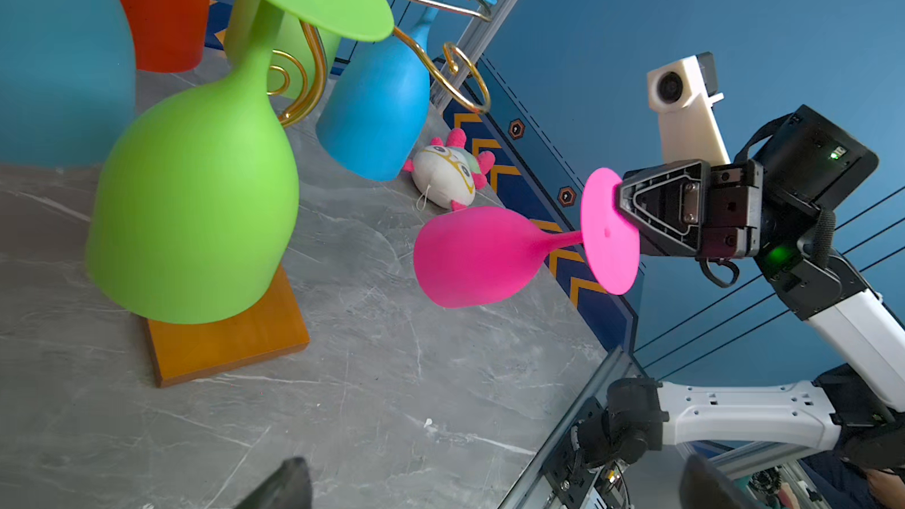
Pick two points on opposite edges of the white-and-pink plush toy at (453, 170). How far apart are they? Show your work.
Real size ~ 11.3 cm
Edges: (425, 146), (476, 190)
Size in pixels = sqrt((476 - 425)**2 + (190 - 146)**2) = 67 px
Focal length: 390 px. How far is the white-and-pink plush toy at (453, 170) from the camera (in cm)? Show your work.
Distance from the camera = focal length * real size / size in pixels = 390 * 11.3 / 67 = 65.8 cm
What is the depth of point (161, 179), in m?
0.156
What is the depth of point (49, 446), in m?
0.263
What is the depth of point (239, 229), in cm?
17.6
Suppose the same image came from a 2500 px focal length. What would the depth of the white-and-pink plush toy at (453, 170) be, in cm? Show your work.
Distance from the camera = focal length * real size / size in pixels = 2500 * 11.3 / 67 = 421.6 cm
